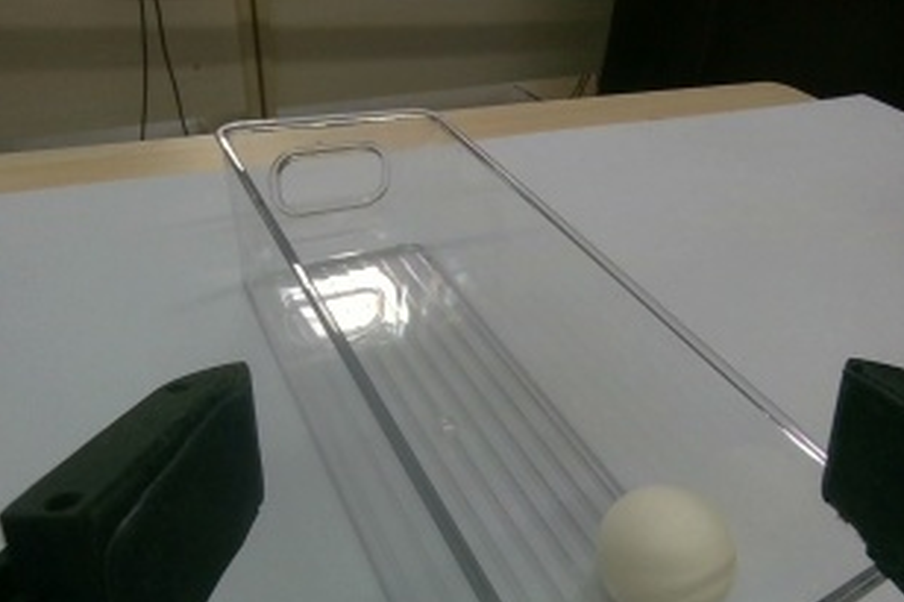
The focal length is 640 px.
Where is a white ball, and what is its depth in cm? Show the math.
Position in the image: (667, 544)
Endpoints: (600, 556), (735, 556)
Span in pixels = 735 - 600 = 135 px
Physical span: about 3.7 cm
Depth = focal length * physical span / span in pixels = 640 * 3.7 / 135 = 17.5 cm
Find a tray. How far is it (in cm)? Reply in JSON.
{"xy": [506, 386], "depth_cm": 27.0}
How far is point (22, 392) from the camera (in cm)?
24.2
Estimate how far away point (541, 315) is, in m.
0.267
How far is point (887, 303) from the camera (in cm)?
35.9
